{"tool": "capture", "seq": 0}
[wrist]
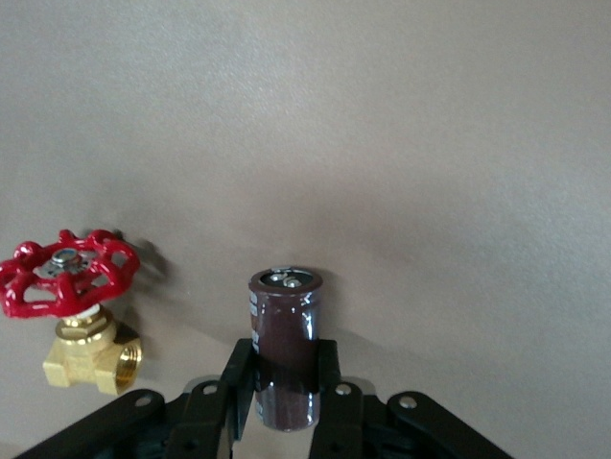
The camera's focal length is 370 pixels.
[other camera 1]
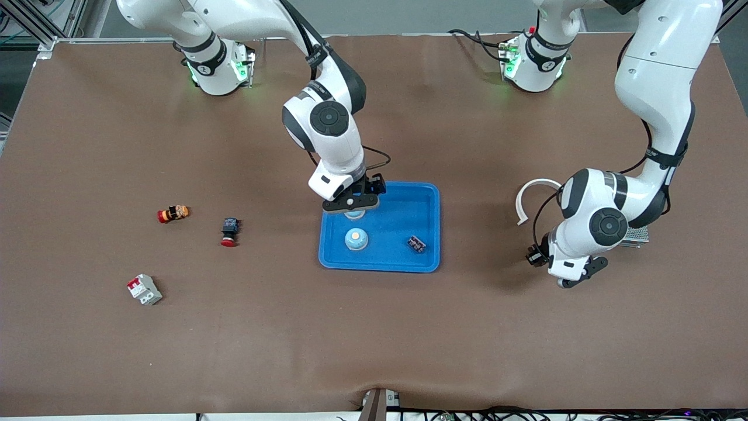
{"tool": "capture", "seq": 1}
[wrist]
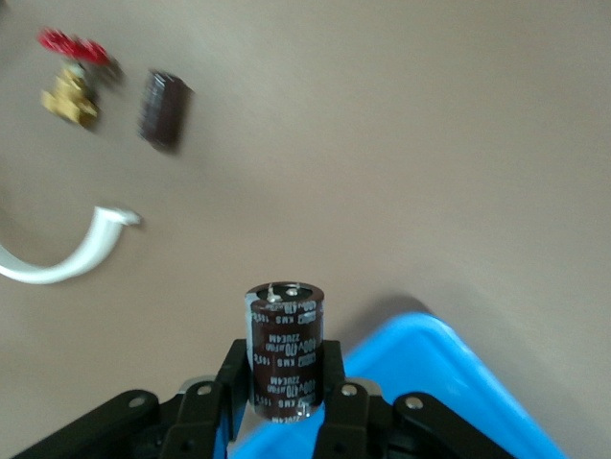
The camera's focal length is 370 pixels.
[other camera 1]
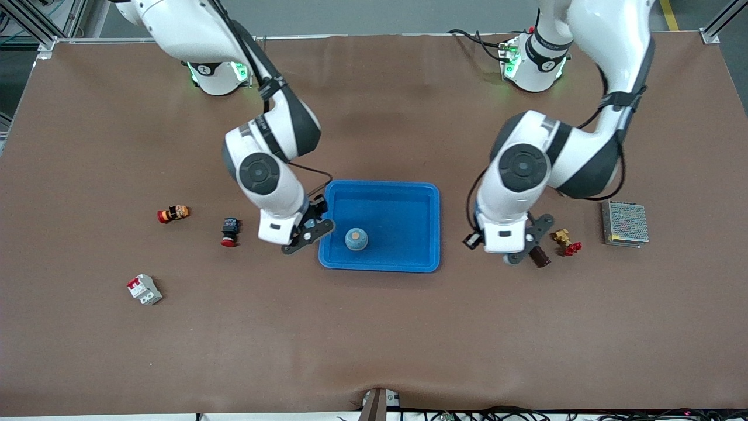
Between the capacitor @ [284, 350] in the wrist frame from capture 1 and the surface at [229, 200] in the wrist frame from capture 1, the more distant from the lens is the surface at [229, 200] in the wrist frame from capture 1.
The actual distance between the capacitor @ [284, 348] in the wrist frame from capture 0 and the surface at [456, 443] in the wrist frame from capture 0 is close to 6.9 cm.
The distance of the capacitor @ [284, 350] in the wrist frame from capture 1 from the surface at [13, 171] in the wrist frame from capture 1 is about 39.2 cm.
